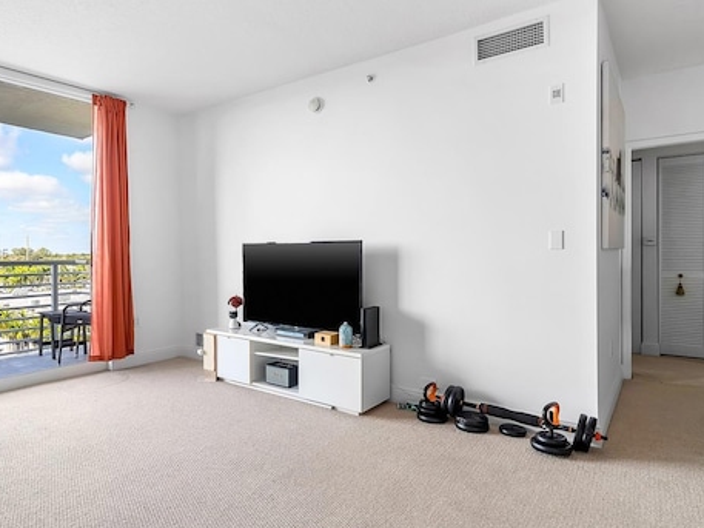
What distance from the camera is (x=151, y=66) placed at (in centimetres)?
364

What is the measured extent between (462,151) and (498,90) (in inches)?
17.2

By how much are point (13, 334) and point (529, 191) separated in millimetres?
4688

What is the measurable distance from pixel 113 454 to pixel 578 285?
2.84 meters

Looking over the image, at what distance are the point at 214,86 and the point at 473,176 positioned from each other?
2.46m

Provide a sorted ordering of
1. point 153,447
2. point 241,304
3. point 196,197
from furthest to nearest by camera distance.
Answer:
point 196,197, point 241,304, point 153,447

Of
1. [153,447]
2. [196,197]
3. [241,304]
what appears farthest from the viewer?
[196,197]

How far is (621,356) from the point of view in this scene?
4.34 m

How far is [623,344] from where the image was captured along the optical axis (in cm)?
441

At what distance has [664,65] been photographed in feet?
13.3

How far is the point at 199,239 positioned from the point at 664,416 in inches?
165

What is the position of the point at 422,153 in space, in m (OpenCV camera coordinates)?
(0.50, -0.80, 3.47)

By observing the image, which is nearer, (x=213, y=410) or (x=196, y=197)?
(x=213, y=410)

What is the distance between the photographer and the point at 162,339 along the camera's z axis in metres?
4.88

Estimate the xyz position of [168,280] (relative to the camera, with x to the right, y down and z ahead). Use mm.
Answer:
(-1988, 183, 4936)

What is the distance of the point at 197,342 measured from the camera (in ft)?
16.3

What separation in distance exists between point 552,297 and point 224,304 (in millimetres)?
3024

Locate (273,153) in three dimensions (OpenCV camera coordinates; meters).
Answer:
(-0.73, -1.02, 4.27)

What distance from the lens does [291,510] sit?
2026 mm

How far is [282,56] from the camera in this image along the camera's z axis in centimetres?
354

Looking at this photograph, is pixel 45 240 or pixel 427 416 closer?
pixel 427 416

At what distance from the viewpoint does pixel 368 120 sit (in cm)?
370

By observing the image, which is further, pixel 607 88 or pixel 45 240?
pixel 45 240
